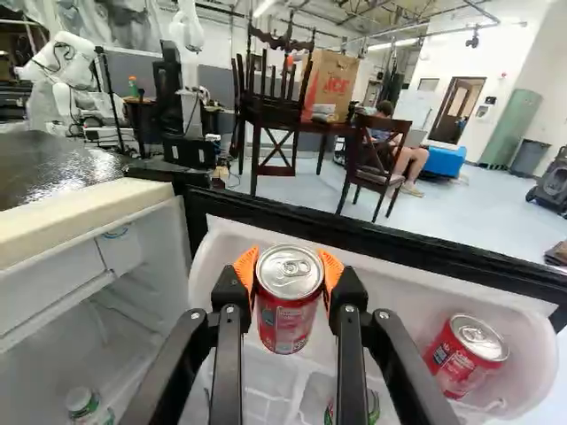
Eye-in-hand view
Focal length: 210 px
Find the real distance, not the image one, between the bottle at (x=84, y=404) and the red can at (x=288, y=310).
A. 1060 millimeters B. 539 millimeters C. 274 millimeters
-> B
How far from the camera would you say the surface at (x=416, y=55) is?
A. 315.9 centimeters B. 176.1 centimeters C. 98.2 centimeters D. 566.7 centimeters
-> D
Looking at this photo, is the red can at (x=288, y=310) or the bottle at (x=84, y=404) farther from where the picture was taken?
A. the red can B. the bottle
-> B
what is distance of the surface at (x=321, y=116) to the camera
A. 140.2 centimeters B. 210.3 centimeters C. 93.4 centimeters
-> B
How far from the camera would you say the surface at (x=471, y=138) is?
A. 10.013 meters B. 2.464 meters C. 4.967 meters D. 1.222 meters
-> C
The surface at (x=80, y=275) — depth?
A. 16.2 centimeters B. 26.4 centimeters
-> B
